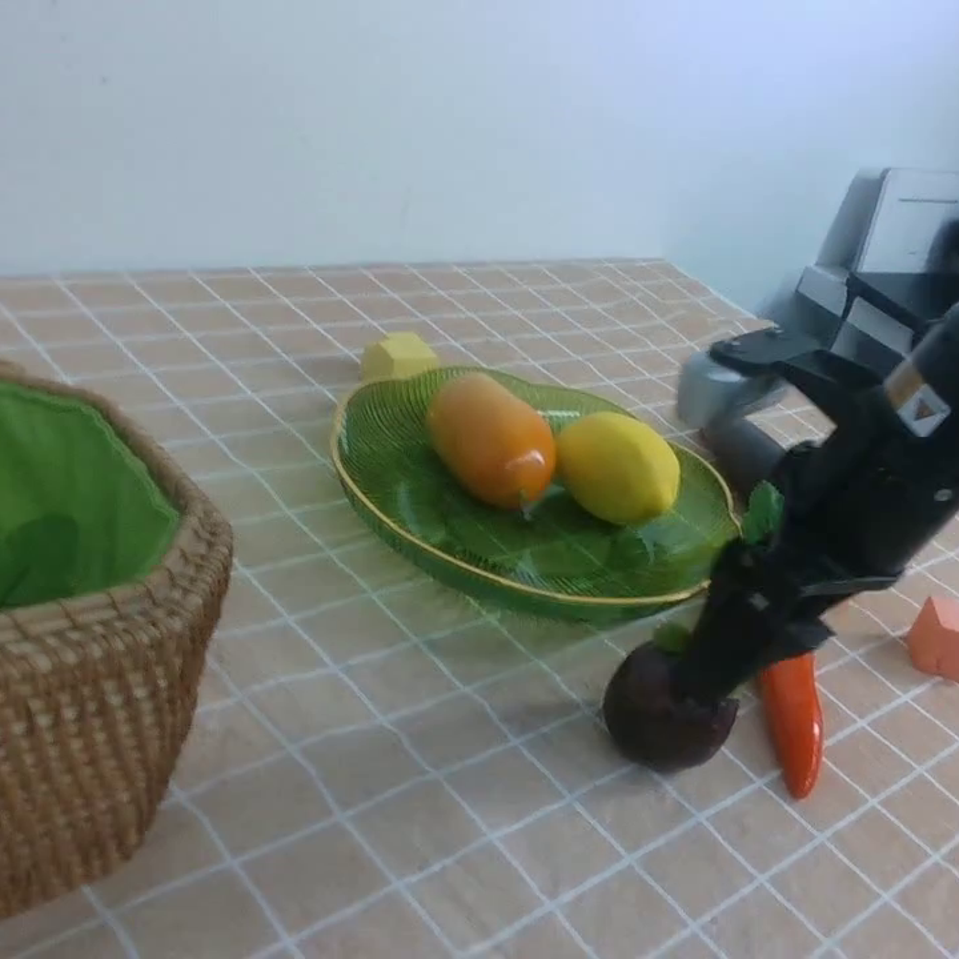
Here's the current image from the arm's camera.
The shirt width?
I can't tell, because I don't see any shirt.
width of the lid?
I don't see any lid in this image.
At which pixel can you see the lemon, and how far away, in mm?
x=618, y=465, 701 mm
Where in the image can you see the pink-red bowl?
No pink-red bowl in view, so I can't say.
